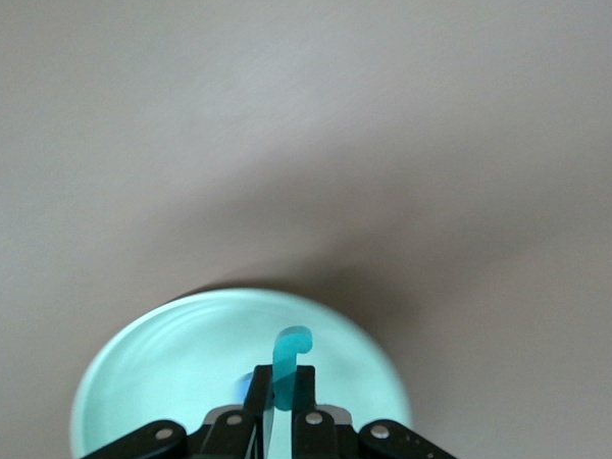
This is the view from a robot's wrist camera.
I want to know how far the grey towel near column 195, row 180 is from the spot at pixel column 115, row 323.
The camera can't see the grey towel from here.
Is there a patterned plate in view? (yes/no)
No
